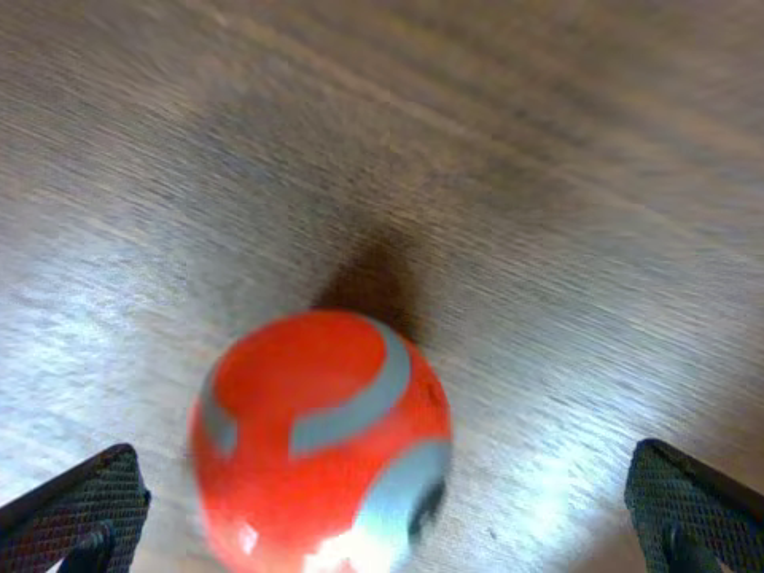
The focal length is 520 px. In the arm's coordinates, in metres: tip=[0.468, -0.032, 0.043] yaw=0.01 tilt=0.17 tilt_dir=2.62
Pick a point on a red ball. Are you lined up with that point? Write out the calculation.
Red ball: at (320, 414)
Going straight down, the gripper lands at: (386, 470)
Gap right in the image ≈ -0.012 m
Gap up in the image ≈ 0.011 m
Image right, in the arm's axes = (cos(yaw), sin(yaw)) = (cos(0.01), sin(0.01)) = (1.000, 0.010)
Image up, in the arm's axes = (-sin(yaw), cos(yaw)) = (-0.010, 1.000)
Move = gap right × image right + gap up × image up = -0.012 × (1.000, 0.010) + 0.011 × (-0.010, 1.000) = (-0.012, 0.011) m
New position = tip + move = (0.468, -0.032) + (-0.012, 0.011) = (0.456, -0.021) m
Distance to move = √((-0.012)² + 0.011²) = 0.016 m
Lined up (within 0.02 m)? 0.016 < 0.02, so yes
